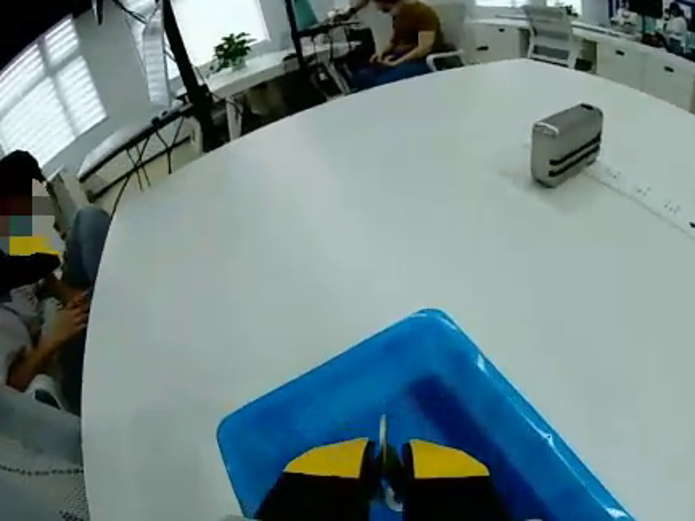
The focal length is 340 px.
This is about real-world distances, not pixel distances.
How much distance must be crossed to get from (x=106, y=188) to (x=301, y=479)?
4.66 metres

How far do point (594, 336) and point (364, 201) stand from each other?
242mm

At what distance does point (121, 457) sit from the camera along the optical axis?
0.587 feet

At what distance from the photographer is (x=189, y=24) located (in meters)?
2.90

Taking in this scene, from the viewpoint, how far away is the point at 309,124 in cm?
58.0

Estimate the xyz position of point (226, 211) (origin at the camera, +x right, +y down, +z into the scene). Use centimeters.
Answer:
(-15.0, -6.1, 39.8)

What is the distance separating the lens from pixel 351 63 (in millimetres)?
1953

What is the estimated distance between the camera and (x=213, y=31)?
10.058ft

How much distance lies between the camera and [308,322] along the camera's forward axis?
0.24 meters

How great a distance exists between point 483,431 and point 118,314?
0.35m

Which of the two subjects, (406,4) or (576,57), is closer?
(406,4)

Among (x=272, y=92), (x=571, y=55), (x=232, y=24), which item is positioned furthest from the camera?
(x=232, y=24)

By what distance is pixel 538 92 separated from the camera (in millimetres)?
528

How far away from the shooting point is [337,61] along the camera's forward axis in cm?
192.2

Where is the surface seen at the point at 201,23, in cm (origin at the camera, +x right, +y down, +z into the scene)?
(-175.2, -272.5, 295.4)

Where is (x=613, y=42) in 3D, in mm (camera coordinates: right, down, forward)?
(1687, -1500, 1370)

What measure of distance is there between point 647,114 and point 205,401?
78.8cm

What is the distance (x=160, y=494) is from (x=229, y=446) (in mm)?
104

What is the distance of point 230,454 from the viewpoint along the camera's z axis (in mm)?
122

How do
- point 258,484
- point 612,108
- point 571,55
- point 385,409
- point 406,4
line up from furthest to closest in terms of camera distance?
point 571,55, point 406,4, point 612,108, point 385,409, point 258,484

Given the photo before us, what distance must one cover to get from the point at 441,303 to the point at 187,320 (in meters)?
0.21

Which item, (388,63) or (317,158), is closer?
(317,158)

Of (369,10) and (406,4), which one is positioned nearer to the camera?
(406,4)
